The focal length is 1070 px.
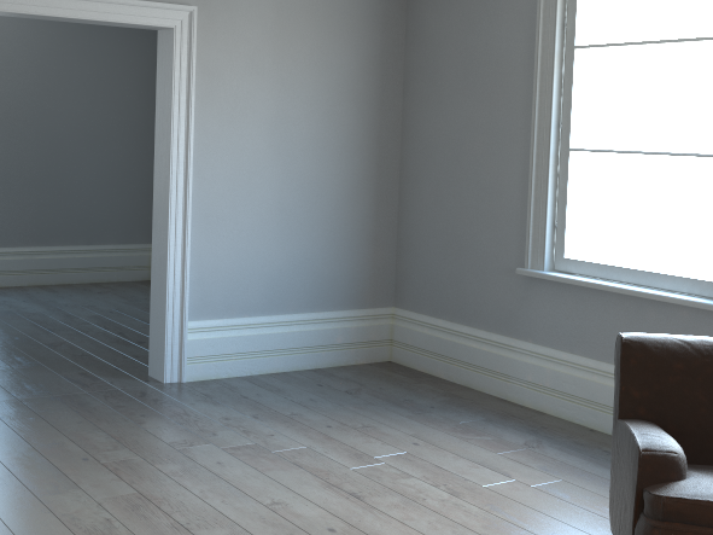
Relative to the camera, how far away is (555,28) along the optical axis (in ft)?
19.1

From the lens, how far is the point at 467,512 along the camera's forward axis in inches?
172

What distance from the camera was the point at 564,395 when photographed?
5.88 m

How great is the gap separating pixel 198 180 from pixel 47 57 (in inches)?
163

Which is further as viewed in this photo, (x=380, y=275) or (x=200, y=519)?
(x=380, y=275)

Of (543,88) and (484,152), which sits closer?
(543,88)

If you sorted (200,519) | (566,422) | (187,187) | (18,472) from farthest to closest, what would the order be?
(187,187), (566,422), (18,472), (200,519)

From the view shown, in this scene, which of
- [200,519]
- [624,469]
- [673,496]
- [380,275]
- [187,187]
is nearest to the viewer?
[673,496]

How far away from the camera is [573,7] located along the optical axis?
578cm

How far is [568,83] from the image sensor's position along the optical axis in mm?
5835

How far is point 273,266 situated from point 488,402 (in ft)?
5.12

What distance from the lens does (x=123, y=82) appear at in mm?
10131

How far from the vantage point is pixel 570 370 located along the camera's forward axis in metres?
5.84

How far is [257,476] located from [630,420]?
1676 mm

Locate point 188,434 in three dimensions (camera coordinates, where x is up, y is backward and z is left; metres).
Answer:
(-0.81, -5.30, 0.82)

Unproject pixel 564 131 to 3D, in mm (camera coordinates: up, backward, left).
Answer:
(753, -5885, -1146)

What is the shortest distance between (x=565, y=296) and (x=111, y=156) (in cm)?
565

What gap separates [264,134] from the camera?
6.50 meters

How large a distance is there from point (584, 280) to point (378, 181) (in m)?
1.82

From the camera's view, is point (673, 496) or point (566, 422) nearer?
point (673, 496)

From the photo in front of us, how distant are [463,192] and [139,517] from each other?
10.4 feet

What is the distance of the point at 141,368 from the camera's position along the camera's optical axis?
6.66 m

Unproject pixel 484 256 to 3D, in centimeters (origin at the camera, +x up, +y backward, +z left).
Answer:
(7, -643, -77)
